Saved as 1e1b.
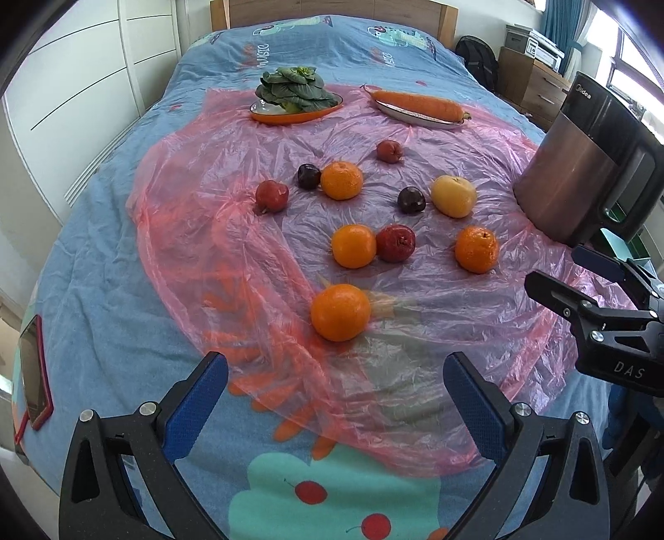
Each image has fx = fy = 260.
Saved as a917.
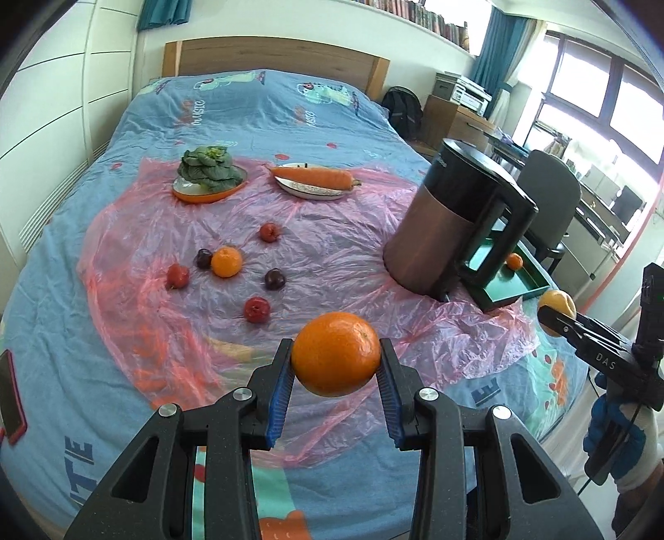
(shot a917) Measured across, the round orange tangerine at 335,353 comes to 0.04 metres.
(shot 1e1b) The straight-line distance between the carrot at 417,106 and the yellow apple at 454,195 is 0.28 metres.
